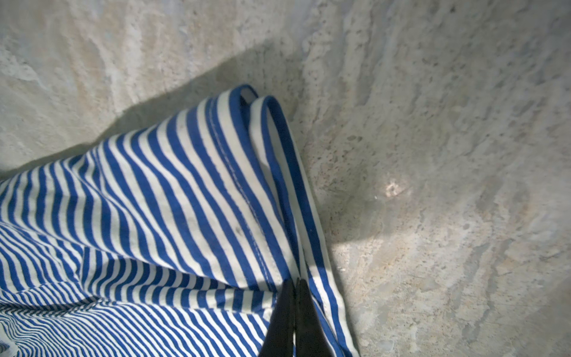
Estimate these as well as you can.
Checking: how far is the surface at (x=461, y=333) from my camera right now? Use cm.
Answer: 11 cm
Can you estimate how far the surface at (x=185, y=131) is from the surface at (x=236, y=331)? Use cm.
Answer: 12 cm
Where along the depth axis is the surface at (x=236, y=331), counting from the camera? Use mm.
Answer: 127 mm
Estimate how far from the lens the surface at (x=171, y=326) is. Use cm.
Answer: 14 cm
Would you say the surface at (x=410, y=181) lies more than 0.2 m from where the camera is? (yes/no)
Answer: no
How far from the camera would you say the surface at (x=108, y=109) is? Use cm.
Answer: 9 cm
